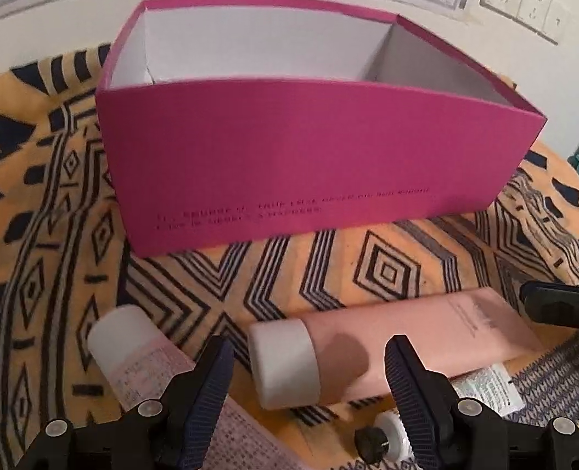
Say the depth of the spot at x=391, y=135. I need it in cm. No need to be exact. roughly 17 centimeters
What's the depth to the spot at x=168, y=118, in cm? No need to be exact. roughly 13 centimeters
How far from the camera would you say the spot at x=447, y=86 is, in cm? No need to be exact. roughly 29 centimeters
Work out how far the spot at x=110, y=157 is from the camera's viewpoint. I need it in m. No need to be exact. roughly 0.13 meters
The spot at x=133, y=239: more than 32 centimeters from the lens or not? no
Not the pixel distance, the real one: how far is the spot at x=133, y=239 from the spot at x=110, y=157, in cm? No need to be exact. roughly 6 centimeters
